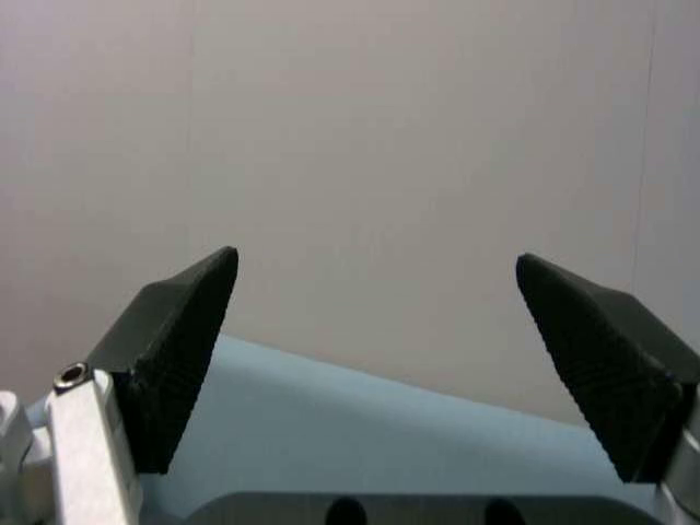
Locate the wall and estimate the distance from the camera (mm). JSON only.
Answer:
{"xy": [383, 164], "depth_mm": 851}

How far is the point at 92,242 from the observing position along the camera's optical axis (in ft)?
3.90

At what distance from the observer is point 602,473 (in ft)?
1.99

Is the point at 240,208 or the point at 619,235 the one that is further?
the point at 240,208

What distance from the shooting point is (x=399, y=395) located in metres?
0.77

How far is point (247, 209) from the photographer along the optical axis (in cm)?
99.8

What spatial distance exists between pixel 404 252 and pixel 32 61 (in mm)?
1378

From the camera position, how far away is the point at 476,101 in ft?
2.52

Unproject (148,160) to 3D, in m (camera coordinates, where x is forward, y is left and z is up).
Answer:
(1.119, 0.631, 0.249)

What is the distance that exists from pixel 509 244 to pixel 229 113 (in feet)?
2.56

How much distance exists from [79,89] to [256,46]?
2.255 ft

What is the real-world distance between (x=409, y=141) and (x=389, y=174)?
7.2 centimetres

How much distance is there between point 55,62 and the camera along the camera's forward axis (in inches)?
47.07

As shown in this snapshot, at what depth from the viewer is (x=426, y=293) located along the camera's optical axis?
2.720 feet

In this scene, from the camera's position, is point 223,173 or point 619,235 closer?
point 619,235

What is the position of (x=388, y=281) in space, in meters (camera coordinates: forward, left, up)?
(0.860, -0.101, -0.030)

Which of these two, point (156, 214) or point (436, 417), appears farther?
point (156, 214)

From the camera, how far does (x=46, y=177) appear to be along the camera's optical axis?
4.070ft
